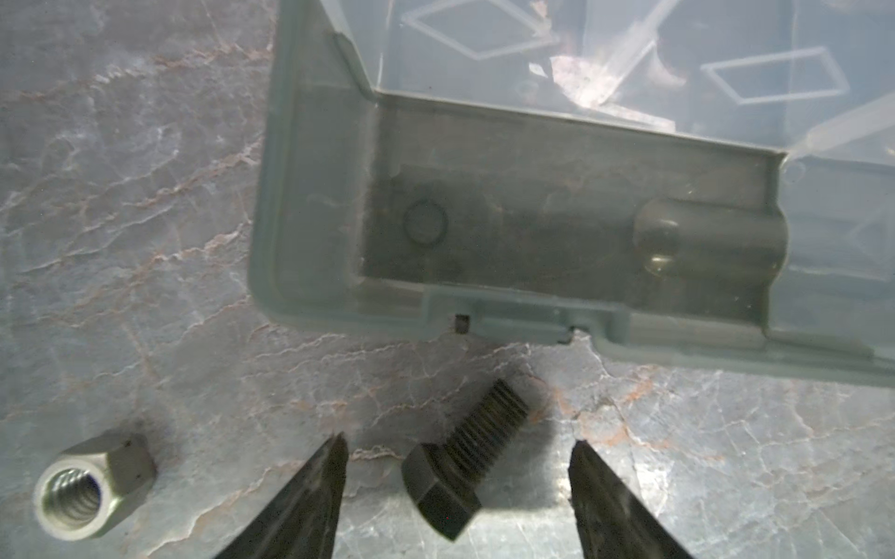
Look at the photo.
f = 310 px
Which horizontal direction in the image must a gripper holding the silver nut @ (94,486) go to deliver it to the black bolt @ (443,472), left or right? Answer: Right.
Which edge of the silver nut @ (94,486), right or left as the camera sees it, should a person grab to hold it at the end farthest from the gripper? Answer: Left.
